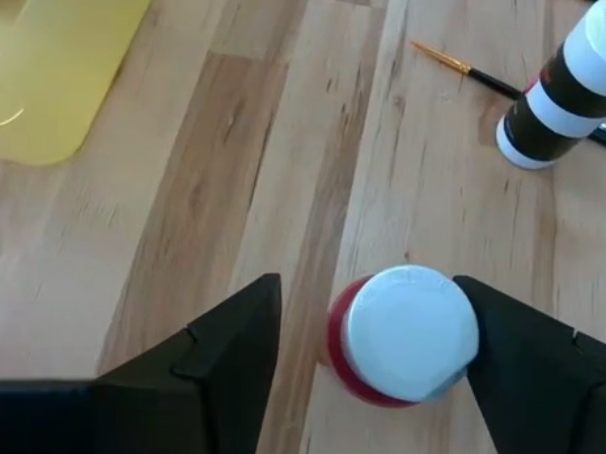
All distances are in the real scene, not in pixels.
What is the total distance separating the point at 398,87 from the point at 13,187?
191mm

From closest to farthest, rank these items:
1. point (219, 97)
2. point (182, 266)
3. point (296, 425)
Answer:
1. point (296, 425)
2. point (182, 266)
3. point (219, 97)

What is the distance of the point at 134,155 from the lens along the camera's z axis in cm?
20.6

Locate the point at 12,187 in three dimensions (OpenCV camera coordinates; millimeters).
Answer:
(-133, -18, 201)

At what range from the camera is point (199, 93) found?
21.6 centimetres

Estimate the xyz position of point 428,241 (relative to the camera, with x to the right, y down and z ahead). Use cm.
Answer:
(5.7, 0.7, 19.1)

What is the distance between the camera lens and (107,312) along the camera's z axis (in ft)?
0.600

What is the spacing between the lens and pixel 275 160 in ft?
0.670

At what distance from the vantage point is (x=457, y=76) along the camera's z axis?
8.61 inches

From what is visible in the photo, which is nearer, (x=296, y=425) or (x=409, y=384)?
(x=409, y=384)

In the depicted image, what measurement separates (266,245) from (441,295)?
0.116 meters

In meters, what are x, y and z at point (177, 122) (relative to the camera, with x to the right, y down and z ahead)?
(-0.061, -0.051, 0.211)

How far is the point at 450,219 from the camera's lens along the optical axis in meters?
0.194

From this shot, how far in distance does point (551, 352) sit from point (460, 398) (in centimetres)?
12.1

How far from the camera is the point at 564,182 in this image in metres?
0.199

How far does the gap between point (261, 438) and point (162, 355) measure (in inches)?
4.69

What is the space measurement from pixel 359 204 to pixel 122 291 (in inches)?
4.36

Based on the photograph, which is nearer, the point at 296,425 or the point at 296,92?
the point at 296,425

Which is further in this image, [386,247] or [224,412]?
[386,247]

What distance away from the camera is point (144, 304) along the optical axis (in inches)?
7.24

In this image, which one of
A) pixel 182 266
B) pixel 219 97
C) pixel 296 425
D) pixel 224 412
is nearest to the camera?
pixel 224 412

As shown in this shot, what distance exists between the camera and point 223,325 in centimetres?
7.7

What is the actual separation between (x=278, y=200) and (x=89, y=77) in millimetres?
102
